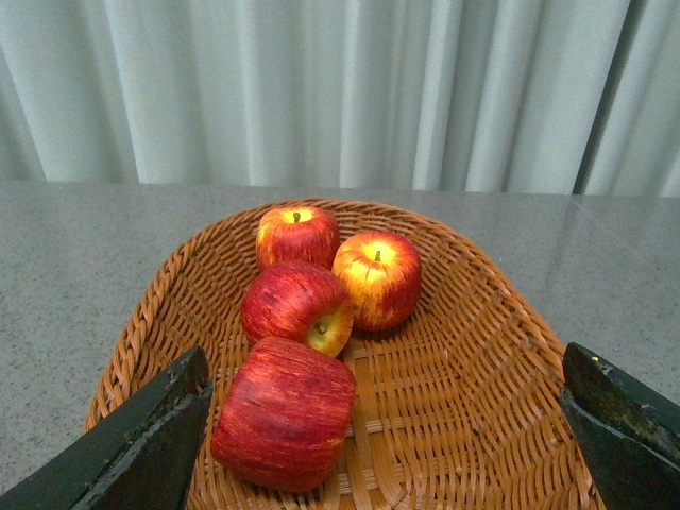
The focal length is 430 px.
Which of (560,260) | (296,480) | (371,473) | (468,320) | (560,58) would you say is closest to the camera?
(296,480)

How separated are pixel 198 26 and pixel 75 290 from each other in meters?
0.384

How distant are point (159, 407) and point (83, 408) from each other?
0.243 m

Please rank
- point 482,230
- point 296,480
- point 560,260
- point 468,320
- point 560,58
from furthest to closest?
1. point 560,58
2. point 482,230
3. point 560,260
4. point 468,320
5. point 296,480

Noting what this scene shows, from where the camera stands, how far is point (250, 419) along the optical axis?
0.182 m

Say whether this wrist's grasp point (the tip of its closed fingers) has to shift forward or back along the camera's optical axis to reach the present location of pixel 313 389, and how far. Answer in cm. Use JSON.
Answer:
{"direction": "forward", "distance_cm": 9.1}

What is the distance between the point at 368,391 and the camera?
27.5cm

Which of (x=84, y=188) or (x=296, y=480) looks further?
(x=84, y=188)

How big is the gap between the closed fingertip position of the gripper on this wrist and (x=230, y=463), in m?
0.127

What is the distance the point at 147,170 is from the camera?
613mm

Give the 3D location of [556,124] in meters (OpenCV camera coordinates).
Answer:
(0.304, -0.192, 0.590)

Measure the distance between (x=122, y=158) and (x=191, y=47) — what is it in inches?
8.11

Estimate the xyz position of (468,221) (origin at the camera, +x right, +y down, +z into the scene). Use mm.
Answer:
(162, -50, 535)

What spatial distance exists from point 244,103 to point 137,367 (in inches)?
17.36

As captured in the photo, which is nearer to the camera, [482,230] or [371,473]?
[371,473]

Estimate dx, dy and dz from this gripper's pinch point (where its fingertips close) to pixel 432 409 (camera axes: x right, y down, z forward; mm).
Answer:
(49, 71, 161)

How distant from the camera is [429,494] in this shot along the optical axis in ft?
0.709

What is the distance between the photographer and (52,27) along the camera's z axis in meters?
0.537

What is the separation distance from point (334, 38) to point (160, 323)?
449 mm

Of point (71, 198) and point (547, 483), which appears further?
point (71, 198)

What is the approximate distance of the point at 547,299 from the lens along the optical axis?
1.277 feet

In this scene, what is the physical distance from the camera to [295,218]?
33.8cm

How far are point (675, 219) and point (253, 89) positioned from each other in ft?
1.911

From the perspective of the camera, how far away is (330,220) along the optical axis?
1.113 ft

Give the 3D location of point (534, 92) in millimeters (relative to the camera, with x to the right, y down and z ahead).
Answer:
(273, -236, 589)

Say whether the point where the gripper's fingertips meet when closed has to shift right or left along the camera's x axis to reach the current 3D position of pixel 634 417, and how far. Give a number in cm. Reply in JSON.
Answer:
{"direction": "right", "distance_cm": 4.4}

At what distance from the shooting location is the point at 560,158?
60.6 centimetres
